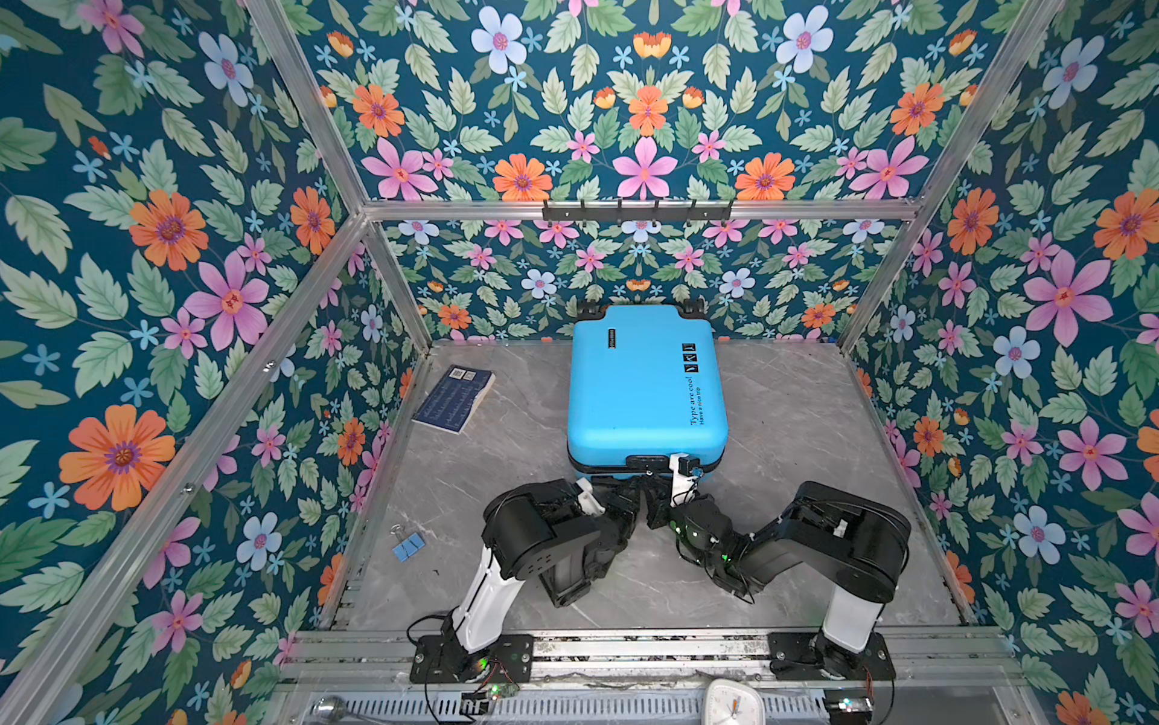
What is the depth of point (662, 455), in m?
0.820
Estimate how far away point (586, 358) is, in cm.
89.6
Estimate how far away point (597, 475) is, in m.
0.886
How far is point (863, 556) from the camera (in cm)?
48.2
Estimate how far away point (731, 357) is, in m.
1.198
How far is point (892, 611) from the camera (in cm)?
80.1
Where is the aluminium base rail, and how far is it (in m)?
(597, 658), 0.762 m
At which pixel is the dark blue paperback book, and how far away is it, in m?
(448, 408), 1.075 m
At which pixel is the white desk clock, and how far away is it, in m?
(728, 701), 0.686 m
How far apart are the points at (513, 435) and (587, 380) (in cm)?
27.7
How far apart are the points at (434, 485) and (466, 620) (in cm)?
41.0
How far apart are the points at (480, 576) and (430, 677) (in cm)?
30.9
